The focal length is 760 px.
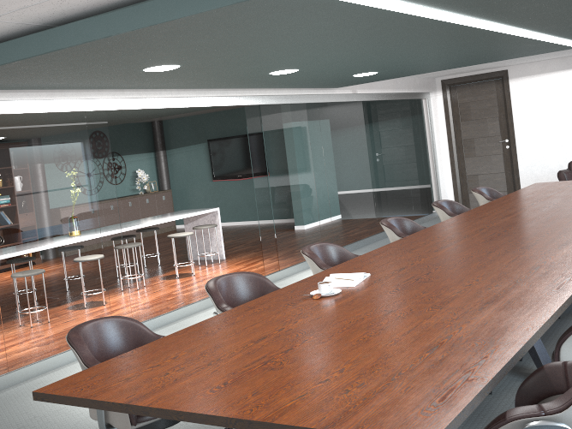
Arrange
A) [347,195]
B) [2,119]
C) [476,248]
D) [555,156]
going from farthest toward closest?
[555,156] > [347,195] > [2,119] > [476,248]

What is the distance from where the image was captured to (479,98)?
12.0 meters

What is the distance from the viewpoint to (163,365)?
105 inches

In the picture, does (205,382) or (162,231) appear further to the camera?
(162,231)

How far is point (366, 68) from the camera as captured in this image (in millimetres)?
7021

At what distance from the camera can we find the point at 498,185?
1204 centimetres

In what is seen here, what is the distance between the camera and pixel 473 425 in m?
3.71

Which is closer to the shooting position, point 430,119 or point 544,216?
point 544,216

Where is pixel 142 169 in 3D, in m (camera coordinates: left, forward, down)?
(2.86, 14.96, -0.89)

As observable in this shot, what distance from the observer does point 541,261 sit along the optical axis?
380 cm

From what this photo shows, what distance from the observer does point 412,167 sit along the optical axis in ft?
37.6

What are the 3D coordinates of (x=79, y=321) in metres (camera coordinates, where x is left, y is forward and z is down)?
(1.58, 5.73, 0.82)

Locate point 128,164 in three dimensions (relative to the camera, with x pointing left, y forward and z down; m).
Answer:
(3.08, 14.61, -0.97)

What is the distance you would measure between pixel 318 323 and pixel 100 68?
2.46 meters

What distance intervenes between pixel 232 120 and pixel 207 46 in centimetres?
1014

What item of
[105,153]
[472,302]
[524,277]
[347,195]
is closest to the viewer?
[472,302]

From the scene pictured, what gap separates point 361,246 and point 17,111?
5502 millimetres

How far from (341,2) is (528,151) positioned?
350 inches

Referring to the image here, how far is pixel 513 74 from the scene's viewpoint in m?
11.6

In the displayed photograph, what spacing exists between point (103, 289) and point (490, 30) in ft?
11.4

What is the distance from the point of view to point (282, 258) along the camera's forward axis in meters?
8.24

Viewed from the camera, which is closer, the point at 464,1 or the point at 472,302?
the point at 472,302

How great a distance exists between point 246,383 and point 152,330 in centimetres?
420
